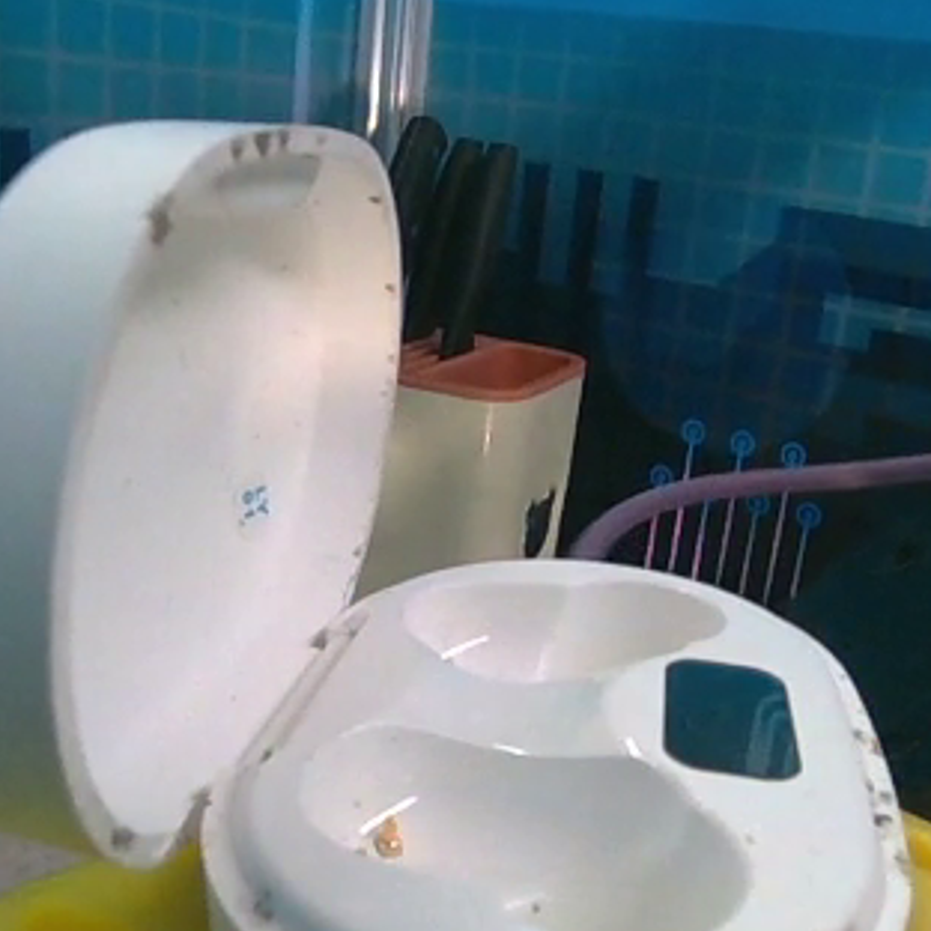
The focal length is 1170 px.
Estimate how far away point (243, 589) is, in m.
0.084
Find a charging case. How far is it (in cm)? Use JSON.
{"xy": [556, 860], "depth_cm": 5.9}
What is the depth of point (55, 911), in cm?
6.8
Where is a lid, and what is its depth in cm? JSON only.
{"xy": [150, 404], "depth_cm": 7.0}
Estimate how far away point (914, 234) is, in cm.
73.8
